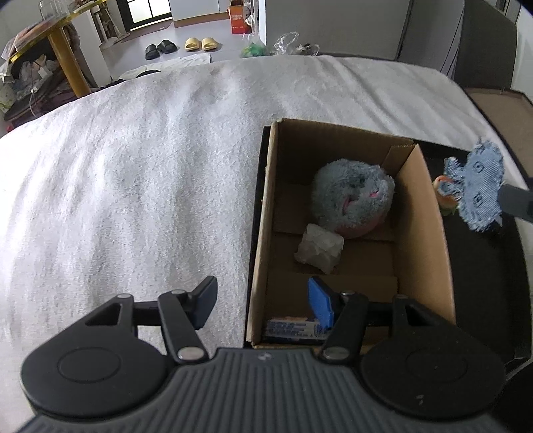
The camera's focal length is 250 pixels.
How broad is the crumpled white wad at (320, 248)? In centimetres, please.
3.7 cm
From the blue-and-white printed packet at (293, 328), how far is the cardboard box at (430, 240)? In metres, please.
0.128 m
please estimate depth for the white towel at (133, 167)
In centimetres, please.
31.5 cm
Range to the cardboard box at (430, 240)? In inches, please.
6.6 in
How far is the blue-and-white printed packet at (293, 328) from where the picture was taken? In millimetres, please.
156 mm
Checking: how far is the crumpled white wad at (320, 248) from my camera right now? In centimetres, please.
20.2 cm
